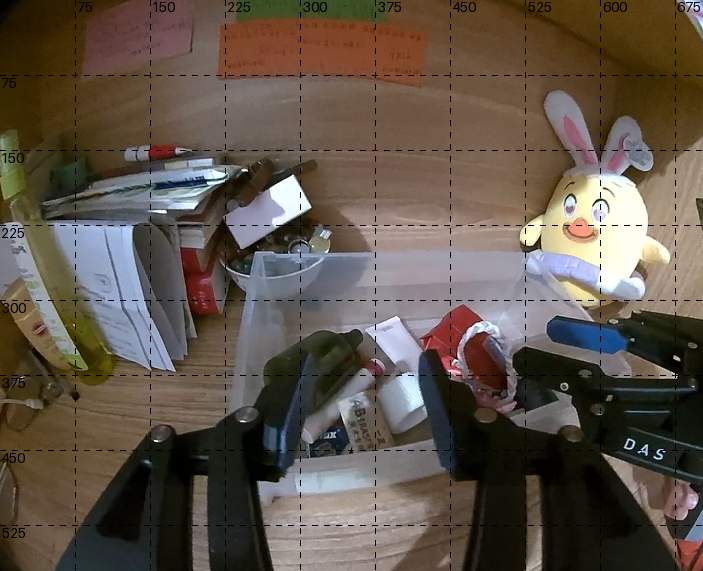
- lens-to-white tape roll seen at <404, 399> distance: 0.172m
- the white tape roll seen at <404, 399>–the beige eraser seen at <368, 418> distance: 0.025m
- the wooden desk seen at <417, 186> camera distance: 0.329m
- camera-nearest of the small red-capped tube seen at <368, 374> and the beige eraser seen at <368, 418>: The beige eraser
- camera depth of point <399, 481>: 0.161m
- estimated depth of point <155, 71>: 0.198m
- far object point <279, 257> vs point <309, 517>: Point <279, 257>
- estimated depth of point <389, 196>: 0.332m
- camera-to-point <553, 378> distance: 0.123m
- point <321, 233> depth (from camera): 0.287m
